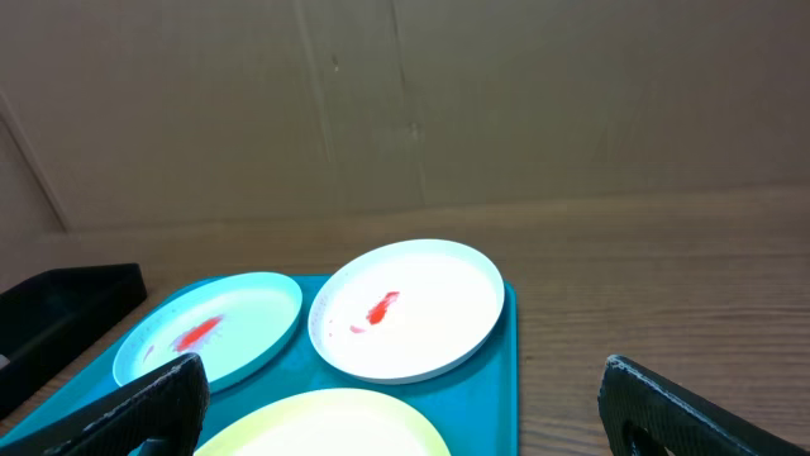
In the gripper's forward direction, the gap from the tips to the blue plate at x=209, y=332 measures 282mm.
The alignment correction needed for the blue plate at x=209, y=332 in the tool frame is 210mm left and 217mm down.
